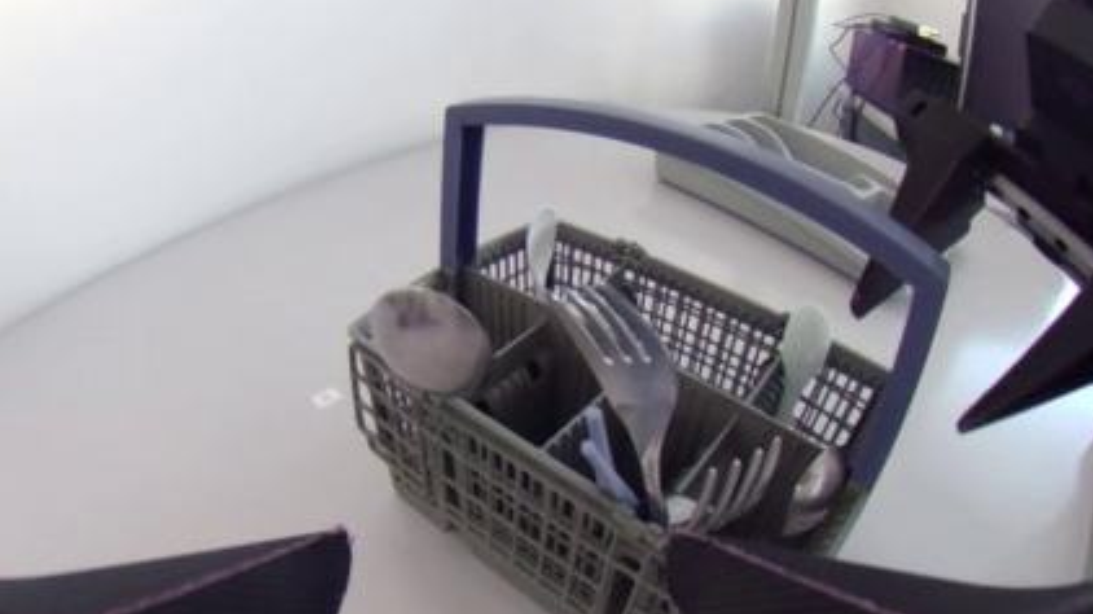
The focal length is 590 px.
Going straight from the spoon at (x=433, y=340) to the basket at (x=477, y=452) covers 5 centimeters.
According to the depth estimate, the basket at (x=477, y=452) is 24 centimeters from the camera.
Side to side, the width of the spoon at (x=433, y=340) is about 5 centimeters.
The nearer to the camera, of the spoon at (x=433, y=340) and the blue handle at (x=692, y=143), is the blue handle.
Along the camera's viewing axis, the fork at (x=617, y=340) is 21 centimeters out.
